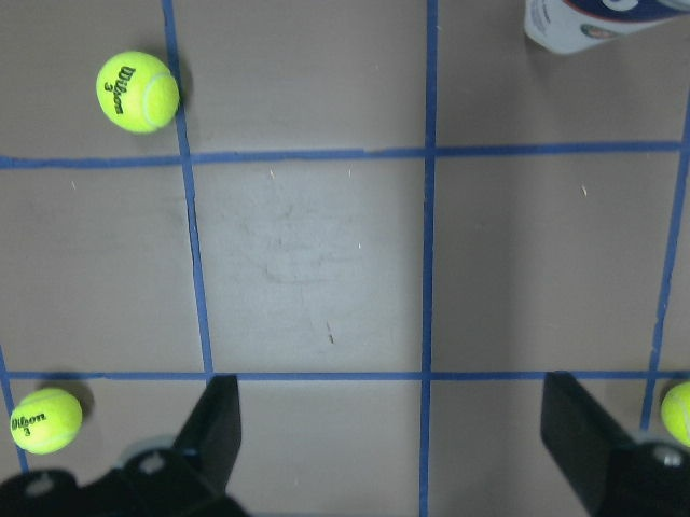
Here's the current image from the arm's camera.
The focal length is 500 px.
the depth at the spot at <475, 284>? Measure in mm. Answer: It's 514 mm away.
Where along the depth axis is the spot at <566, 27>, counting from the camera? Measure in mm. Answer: 383 mm.
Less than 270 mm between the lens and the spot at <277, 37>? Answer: no
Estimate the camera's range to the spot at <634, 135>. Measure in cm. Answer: Looks like 46.8 cm.
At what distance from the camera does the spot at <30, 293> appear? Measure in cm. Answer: 53.6 cm or so.
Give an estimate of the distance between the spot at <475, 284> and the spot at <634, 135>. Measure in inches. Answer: That's roughly 8.0 in.
